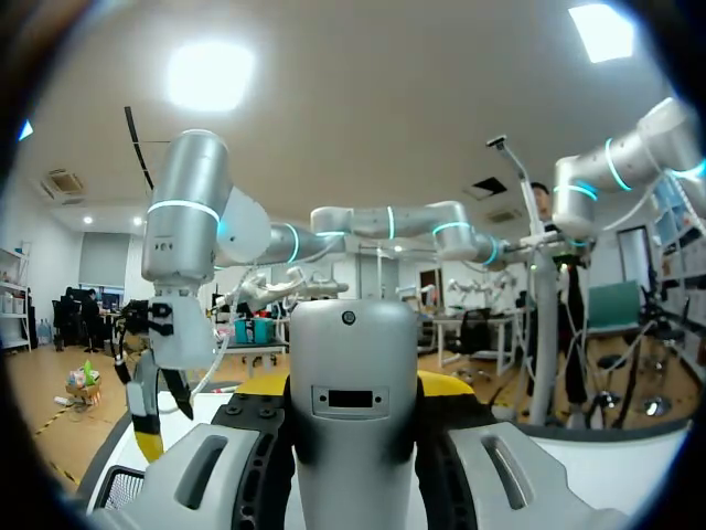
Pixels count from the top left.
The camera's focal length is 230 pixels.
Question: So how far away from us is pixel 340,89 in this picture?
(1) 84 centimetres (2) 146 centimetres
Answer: (2)

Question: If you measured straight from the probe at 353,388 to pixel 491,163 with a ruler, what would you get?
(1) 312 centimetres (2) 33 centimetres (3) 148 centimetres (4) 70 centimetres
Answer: (1)

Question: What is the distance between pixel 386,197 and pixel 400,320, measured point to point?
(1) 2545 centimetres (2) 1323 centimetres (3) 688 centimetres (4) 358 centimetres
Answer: (4)

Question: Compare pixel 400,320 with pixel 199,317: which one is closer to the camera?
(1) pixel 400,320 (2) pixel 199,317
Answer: (1)

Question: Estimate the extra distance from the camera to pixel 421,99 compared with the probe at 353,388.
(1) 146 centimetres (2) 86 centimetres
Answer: (1)

